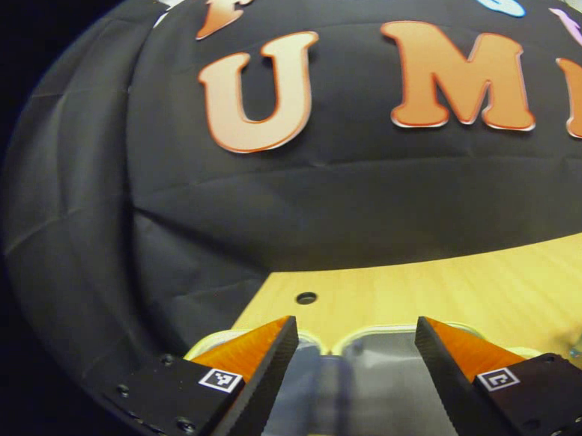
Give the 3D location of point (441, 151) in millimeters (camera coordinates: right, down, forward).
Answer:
(326, -174, 438)

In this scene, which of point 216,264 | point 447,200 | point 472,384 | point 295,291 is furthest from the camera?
point 216,264

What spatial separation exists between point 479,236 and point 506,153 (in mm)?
276

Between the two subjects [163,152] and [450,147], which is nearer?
[450,147]

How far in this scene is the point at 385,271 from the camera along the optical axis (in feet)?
1.932

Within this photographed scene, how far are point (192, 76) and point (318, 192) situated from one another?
483mm

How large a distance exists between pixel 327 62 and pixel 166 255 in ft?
2.476

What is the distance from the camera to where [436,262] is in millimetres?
560

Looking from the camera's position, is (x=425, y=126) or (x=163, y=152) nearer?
(x=425, y=126)

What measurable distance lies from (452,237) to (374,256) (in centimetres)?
22.0

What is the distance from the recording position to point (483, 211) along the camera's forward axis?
471mm

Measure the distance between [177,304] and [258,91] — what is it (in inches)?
29.65

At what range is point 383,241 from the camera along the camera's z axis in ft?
1.890

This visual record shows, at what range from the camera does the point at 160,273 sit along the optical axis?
0.703 m

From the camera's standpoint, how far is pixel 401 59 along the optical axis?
365 mm

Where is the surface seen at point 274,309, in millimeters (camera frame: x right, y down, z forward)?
(-50, 244, 532)

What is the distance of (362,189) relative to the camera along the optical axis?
1.716ft

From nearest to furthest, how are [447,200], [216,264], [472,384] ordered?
[472,384], [447,200], [216,264]

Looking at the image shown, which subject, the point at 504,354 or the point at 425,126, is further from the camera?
the point at 425,126

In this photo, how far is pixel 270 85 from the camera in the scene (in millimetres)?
457

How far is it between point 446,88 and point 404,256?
1.643 ft

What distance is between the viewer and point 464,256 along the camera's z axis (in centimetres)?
54.0

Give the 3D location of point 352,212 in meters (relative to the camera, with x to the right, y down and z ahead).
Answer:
(0.145, -0.014, 0.556)
